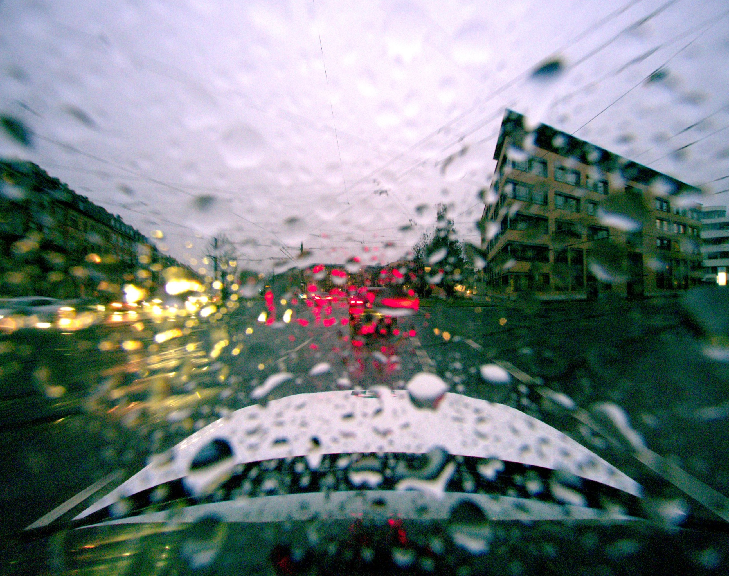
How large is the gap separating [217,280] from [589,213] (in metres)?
48.0

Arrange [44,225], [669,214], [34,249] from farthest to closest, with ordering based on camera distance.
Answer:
[669,214] > [44,225] > [34,249]

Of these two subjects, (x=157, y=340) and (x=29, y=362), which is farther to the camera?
(x=157, y=340)

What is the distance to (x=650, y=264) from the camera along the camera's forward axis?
4620 cm

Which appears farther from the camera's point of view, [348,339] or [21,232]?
[21,232]

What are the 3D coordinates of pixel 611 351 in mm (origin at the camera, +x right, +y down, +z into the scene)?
(5633, 1490, 6360)

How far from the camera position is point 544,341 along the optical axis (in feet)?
25.1

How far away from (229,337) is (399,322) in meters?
23.5

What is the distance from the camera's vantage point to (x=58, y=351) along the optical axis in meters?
7.49

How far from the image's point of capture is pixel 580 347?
6.64m

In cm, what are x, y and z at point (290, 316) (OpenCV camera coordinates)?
(-1011, 379, 3465)

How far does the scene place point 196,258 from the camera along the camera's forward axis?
26.2m

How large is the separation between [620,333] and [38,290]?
185ft

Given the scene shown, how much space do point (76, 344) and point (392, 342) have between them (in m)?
9.98

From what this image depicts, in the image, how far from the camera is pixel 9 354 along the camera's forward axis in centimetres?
700

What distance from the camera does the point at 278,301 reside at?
34441 millimetres

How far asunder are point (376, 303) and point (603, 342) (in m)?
6.52

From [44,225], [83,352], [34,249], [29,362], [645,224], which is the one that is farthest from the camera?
[645,224]

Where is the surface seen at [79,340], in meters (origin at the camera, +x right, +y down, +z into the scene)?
(-9.53, 1.75, 8.95)

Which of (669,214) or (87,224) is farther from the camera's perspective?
(669,214)

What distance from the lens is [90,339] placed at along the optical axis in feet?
30.1

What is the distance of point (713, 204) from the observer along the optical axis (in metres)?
75.5

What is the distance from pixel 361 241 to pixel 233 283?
14172 millimetres
